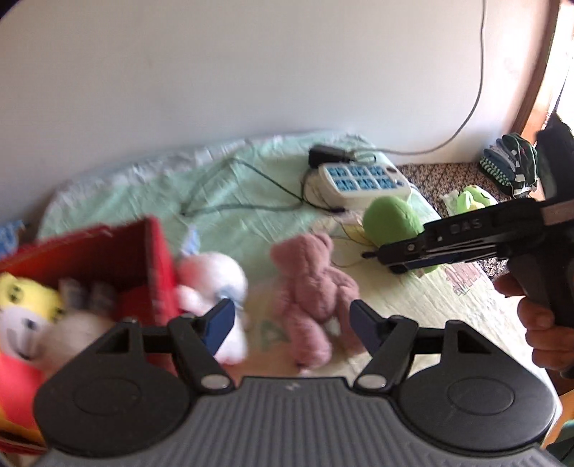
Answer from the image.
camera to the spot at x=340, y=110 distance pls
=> 23.6 in
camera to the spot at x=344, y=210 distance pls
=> 17.1 in
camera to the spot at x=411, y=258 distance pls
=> 7.4 in
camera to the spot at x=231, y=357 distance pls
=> 9.5 in
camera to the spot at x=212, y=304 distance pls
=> 9.7 in
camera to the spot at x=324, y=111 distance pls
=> 23.1 in
